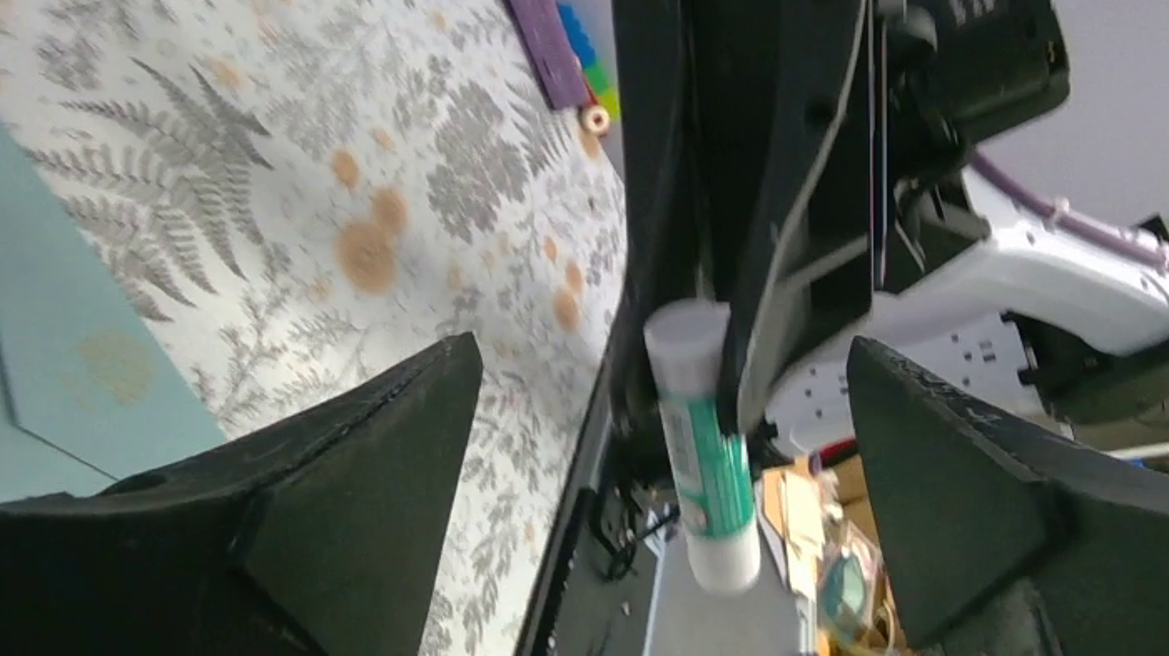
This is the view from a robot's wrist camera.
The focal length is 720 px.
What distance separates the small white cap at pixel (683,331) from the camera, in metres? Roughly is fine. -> Roughly 0.16 metres.
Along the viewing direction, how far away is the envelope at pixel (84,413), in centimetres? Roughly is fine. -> The envelope at pixel (84,413) sits about 27 centimetres away.
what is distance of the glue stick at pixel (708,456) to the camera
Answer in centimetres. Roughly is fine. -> The depth is 17 centimetres.
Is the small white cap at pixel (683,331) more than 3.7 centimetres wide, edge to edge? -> no
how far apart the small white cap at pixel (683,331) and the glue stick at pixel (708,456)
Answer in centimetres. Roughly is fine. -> ~3 centimetres
